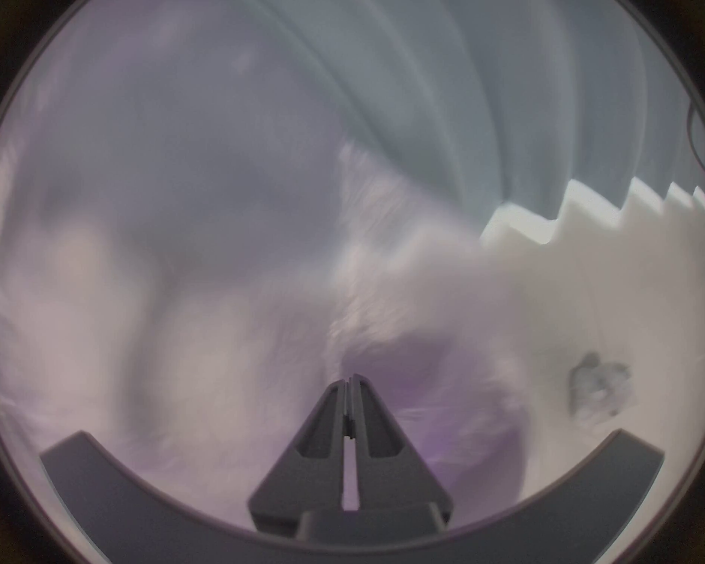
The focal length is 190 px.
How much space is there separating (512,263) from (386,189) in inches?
11.37

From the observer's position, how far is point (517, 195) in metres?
0.306

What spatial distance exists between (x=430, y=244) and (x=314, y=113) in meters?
0.361

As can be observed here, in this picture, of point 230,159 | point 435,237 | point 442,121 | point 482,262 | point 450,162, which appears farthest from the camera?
point 435,237

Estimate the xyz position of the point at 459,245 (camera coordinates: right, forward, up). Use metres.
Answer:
(0.239, 0.398, 0.083)

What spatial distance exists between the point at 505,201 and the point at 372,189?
0.291 meters

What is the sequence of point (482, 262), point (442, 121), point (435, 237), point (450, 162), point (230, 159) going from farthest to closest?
1. point (435, 237)
2. point (482, 262)
3. point (230, 159)
4. point (450, 162)
5. point (442, 121)

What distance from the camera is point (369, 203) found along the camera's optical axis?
0.351 metres

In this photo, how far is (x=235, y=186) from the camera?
31.8 centimetres

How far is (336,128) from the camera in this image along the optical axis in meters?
0.251

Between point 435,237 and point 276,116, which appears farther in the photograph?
point 435,237

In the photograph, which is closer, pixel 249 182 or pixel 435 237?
pixel 249 182

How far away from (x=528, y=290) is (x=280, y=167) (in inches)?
20.51

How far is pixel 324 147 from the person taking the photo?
259mm

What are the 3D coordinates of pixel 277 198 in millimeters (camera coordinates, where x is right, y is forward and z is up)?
(-157, 374, 174)

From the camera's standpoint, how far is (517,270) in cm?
30.5

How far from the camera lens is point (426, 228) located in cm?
45.7

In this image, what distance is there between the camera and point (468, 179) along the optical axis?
252 mm

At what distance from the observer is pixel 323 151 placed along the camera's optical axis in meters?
0.262

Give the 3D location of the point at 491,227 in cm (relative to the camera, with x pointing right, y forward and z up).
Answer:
(30.0, 35.6, 11.9)

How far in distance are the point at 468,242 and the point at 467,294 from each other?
0.402ft

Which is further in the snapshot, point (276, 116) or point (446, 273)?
point (446, 273)

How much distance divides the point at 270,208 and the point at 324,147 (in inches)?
7.00
